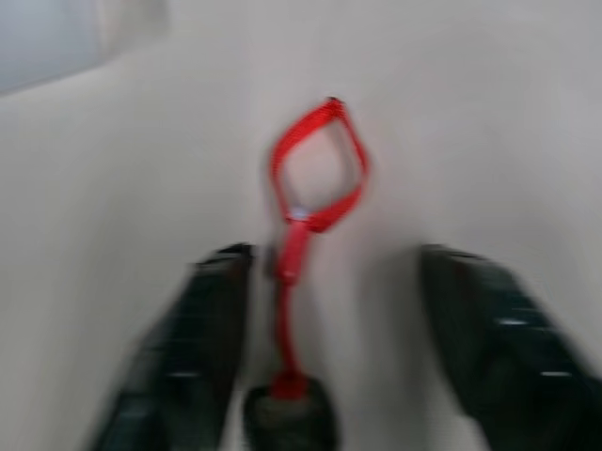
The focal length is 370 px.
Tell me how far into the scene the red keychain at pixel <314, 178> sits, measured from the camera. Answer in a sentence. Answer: The distance from the camera to the red keychain at pixel <314, 178> is 11.2 cm.
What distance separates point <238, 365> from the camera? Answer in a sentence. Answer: Along the camera's viewing axis, point <238, 365> is 8.0 cm out.
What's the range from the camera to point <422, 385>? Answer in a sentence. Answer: Point <422, 385> lies at roughly 9.0 cm from the camera.
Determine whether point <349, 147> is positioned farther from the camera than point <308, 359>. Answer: yes
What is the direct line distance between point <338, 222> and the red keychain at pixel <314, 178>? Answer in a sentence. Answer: The actual distance between point <338, 222> and the red keychain at pixel <314, 178> is close to 1.6 cm.
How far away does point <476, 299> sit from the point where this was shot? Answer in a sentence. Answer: The camera depth at point <476, 299> is 7.1 cm.
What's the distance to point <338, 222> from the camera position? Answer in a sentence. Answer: Point <338, 222> lies at roughly 10.6 cm from the camera.
